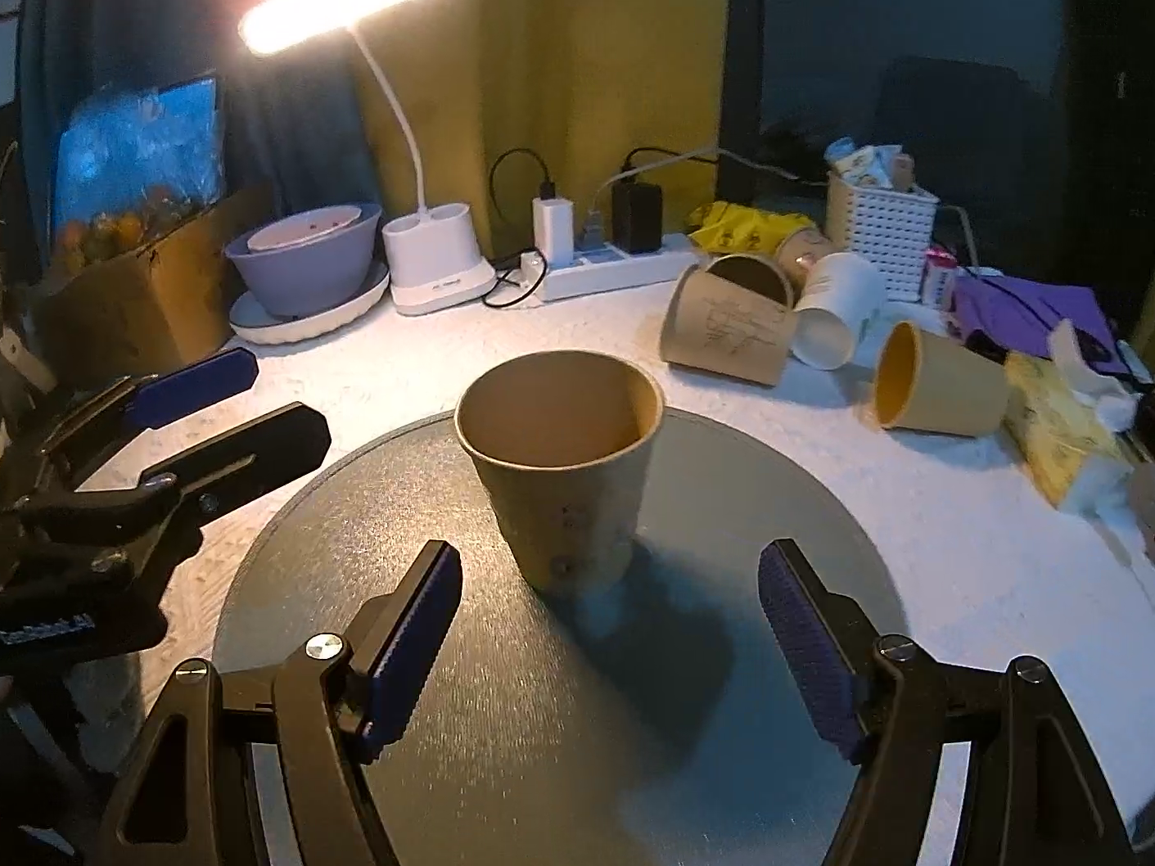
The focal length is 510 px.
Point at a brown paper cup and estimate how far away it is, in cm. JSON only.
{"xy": [564, 470], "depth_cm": 14.8}
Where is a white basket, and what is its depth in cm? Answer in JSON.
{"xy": [883, 224], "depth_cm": 41.5}
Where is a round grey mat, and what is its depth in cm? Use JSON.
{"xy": [494, 736], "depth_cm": 15.1}
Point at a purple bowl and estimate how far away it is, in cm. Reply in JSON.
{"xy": [306, 265], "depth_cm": 36.8}
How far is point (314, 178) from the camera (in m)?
0.451
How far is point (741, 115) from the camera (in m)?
0.475
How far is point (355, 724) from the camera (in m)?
0.060
